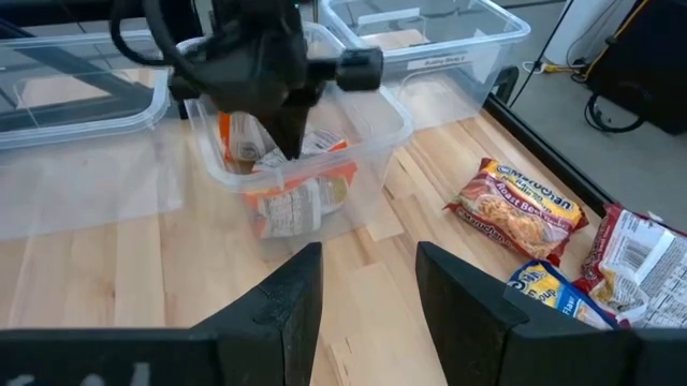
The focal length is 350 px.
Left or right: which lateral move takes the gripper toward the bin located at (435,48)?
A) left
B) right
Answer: B)
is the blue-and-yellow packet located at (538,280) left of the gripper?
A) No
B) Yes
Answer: A)
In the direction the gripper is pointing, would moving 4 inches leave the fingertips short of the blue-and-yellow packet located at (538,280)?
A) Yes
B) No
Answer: A)
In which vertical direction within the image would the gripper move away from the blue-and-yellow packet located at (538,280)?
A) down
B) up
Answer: B)
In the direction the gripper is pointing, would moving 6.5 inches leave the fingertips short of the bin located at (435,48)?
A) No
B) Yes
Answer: B)
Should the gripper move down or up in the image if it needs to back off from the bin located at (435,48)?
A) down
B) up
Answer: A)
